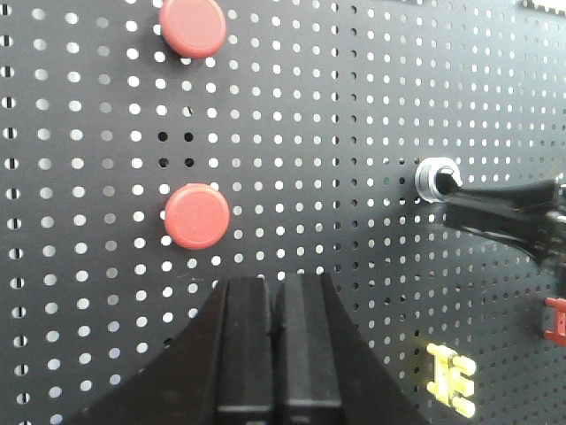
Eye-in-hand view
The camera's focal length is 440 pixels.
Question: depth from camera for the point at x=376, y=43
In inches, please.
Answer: Maybe 13.3 in.

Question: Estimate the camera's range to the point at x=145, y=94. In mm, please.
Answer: Looks like 263 mm.

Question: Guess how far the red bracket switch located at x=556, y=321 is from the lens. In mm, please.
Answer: Roughly 440 mm.

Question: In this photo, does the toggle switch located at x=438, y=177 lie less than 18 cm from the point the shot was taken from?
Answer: nope

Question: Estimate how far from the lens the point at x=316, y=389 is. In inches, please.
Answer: About 2.9 in from the camera.

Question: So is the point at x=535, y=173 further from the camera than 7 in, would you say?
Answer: yep

